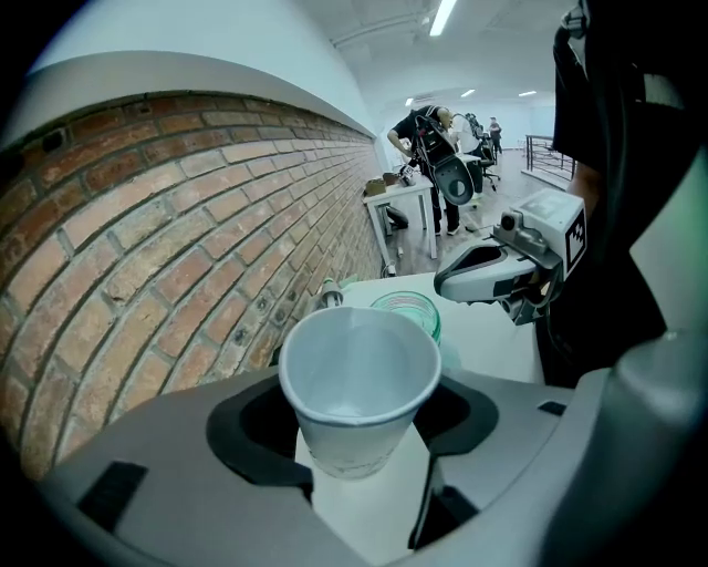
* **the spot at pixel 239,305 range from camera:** 321mm
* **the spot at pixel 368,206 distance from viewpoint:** 1432mm
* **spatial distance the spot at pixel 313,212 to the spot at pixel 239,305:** 483mm
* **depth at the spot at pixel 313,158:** 688mm
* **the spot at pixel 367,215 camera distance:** 1493mm
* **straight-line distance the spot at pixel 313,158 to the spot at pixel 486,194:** 3583mm
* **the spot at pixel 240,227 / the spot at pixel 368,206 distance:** 1290mm
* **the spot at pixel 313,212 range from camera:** 653mm
